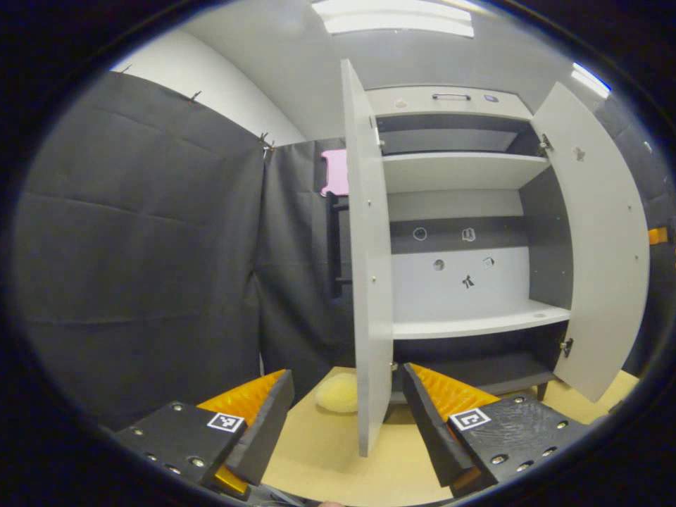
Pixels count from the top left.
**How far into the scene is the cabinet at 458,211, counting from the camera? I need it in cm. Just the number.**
69.8

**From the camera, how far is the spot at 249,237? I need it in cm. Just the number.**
108.4

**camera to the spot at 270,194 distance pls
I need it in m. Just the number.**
1.200

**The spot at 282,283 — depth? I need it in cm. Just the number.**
107.0

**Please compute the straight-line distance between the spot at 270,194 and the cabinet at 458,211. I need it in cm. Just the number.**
97.4

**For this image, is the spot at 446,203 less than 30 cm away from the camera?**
no

